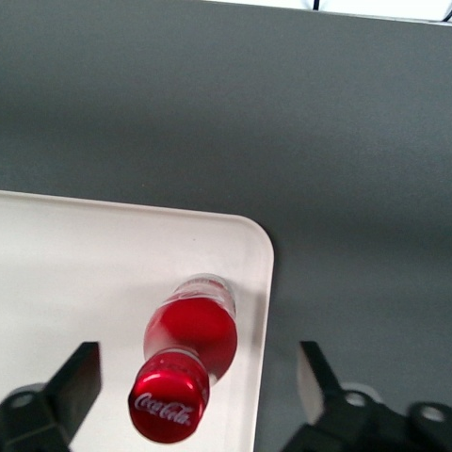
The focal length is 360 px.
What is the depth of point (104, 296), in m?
0.31
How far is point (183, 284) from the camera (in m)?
0.29
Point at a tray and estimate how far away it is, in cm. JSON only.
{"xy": [24, 277], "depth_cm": 31.4}
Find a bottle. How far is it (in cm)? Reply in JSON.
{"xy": [177, 372], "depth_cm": 13.2}
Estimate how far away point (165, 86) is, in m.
0.32
